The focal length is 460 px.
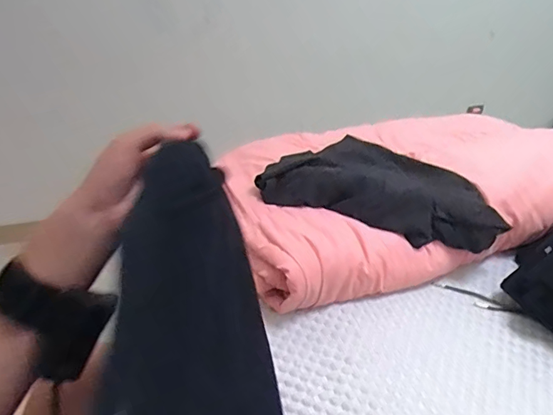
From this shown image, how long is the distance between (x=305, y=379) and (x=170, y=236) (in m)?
0.396

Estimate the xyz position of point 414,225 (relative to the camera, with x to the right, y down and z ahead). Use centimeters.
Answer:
(24.6, 3.2, 81.8)

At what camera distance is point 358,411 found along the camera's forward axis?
644 millimetres

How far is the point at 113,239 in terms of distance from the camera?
0.389 metres

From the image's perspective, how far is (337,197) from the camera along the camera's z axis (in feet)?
2.859

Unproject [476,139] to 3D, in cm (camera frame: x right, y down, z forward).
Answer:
(46.2, -15.7, 105.0)

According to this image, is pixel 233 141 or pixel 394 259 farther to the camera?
pixel 233 141

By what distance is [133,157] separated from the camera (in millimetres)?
393

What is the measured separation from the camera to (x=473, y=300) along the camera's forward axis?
2.660 ft

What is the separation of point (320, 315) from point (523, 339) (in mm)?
334

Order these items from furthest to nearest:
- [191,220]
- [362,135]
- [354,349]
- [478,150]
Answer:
1. [362,135]
2. [478,150]
3. [354,349]
4. [191,220]

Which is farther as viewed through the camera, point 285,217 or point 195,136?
point 285,217

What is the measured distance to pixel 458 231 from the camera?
0.806 m

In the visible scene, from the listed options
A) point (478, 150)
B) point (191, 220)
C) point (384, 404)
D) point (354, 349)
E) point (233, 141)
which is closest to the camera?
point (191, 220)

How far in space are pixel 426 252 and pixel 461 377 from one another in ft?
0.727

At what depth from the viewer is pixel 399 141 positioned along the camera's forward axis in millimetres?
1108

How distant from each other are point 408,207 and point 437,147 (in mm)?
302

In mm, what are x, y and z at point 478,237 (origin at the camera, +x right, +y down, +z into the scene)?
(359, 54, 808)

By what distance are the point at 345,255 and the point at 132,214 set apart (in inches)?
18.30

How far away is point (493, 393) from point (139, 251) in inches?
21.97

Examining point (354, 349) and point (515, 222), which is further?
point (515, 222)

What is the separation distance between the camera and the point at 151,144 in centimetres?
40.1

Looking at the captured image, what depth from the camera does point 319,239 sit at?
2.619 feet
